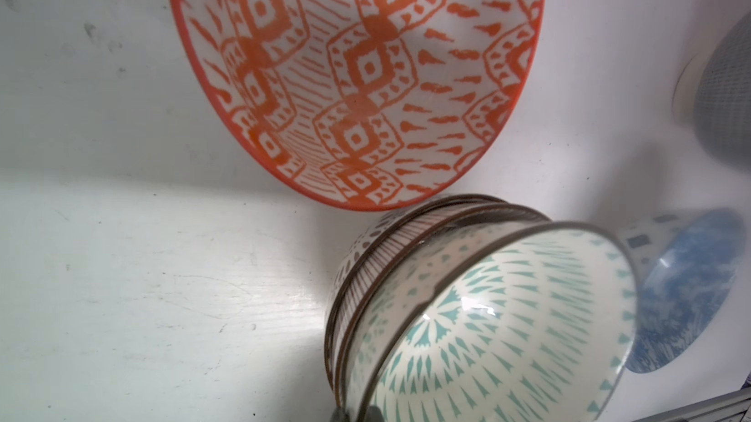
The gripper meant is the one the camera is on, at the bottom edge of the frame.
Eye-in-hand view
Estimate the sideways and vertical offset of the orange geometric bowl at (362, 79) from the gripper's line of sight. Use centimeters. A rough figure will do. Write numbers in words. Right: zero centimetres, up: nine centimetres.
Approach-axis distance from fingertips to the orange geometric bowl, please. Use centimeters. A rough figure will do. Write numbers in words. Nine centimetres.
